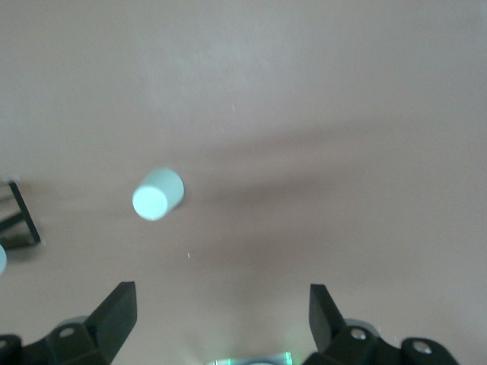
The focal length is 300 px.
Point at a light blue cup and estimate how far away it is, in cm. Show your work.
Position in the image: (160, 192)
Opposite edges: (143, 179), (172, 208)
Apparent size = sqrt((172 - 143)^2 + (208 - 179)^2) = 41 px
True size ≈ 6.7 cm
Distance = focal length * true size / apparent size = 300 * 6.7 / 41 = 49.0 cm
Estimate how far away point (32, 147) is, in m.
0.53
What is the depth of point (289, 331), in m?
0.64
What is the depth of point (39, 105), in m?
0.50
